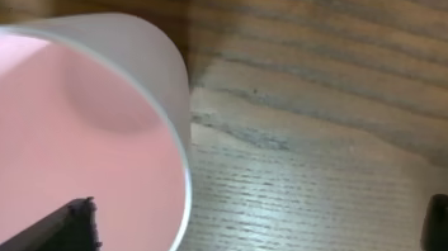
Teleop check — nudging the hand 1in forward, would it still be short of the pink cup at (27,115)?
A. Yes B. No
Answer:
A
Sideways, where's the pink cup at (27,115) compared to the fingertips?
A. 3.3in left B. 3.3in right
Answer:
A
